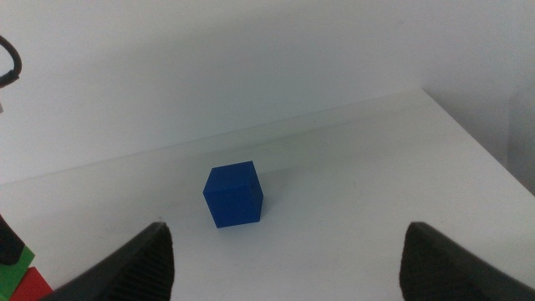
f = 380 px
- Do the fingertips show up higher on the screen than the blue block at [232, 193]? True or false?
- False
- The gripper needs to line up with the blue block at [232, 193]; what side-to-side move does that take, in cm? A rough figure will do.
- Left: 4 cm
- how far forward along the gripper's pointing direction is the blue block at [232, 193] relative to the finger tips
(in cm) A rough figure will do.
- 26 cm
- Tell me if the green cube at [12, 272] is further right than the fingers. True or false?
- False
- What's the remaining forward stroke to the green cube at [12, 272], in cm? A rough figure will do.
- 17 cm
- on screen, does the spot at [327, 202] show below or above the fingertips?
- Above
